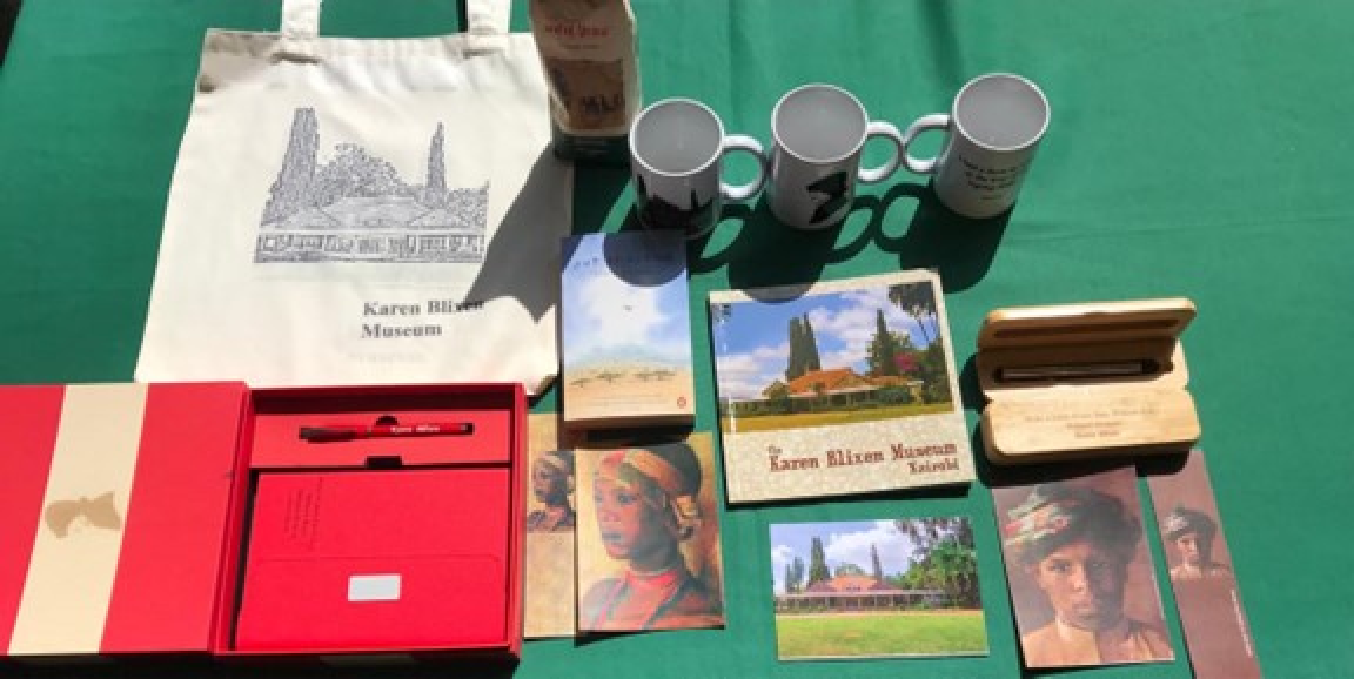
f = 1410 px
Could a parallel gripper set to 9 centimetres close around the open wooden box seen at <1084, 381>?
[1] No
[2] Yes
[1]
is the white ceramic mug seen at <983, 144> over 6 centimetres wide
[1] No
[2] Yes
[2]
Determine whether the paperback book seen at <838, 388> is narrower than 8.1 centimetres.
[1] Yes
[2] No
[2]
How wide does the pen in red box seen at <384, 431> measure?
0.9 centimetres.
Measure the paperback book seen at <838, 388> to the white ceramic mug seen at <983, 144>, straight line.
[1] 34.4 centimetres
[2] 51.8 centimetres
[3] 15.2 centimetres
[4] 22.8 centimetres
[4]
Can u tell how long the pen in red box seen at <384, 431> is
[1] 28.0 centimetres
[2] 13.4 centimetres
[2]
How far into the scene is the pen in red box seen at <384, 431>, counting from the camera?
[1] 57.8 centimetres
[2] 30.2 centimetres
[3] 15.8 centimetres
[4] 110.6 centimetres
[4]
